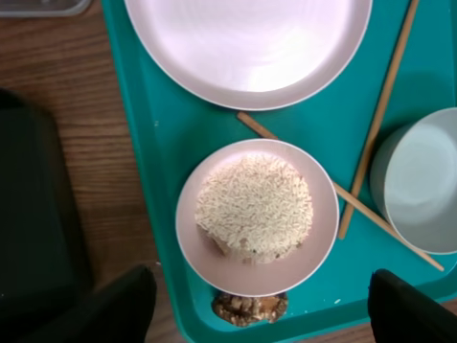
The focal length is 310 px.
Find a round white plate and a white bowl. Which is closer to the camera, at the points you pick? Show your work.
Round white plate: at (255, 52), depth ≈ 24.9 cm
White bowl: at (442, 180), depth ≈ 29.4 cm
Depths: 24.9 < 29.4
Closer: round white plate
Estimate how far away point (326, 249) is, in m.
0.240
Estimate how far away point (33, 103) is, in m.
0.216
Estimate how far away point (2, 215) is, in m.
0.240
